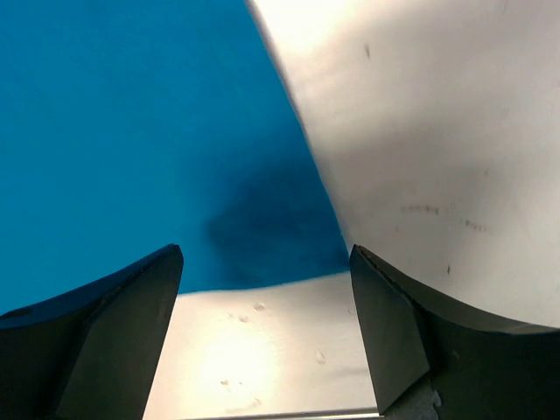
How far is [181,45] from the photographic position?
12.1 cm

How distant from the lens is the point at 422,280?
16.1 centimetres

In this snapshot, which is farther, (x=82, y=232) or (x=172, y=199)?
(x=82, y=232)

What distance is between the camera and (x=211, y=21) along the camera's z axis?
116 millimetres

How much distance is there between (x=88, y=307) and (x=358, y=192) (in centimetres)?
10.4

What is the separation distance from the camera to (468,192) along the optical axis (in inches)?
5.26

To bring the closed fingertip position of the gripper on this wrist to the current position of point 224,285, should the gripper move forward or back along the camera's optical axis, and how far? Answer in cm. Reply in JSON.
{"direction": "forward", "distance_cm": 3.5}

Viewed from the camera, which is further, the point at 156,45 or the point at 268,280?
the point at 268,280

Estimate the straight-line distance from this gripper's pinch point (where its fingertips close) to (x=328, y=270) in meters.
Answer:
0.036

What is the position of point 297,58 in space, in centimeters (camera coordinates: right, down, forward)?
(0.6, -5.4, 11.8)

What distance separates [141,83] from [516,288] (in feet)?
0.596

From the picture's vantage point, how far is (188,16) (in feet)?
0.380

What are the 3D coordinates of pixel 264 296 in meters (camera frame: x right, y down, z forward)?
(-0.008, 0.043, 0.184)

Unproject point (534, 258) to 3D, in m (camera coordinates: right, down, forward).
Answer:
(0.108, 0.018, 0.144)

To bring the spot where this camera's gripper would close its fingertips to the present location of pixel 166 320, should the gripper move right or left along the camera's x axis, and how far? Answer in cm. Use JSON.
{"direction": "left", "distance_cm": 3.7}

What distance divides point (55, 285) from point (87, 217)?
69 mm

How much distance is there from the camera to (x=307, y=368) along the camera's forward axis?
0.213 m

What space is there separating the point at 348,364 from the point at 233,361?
74 millimetres

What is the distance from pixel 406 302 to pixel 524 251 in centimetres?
9.2

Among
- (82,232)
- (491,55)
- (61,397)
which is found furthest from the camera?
(82,232)

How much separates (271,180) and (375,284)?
0.201 feet

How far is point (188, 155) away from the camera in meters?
0.144

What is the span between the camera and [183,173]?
0.490 ft

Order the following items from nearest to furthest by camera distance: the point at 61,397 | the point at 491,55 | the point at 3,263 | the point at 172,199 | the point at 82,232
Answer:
the point at 61,397 → the point at 491,55 → the point at 172,199 → the point at 82,232 → the point at 3,263

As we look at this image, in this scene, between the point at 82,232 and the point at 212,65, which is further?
the point at 82,232

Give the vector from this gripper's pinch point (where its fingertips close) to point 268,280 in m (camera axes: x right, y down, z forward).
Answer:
(0.000, 0.017, 0.028)

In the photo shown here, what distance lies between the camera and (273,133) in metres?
0.133
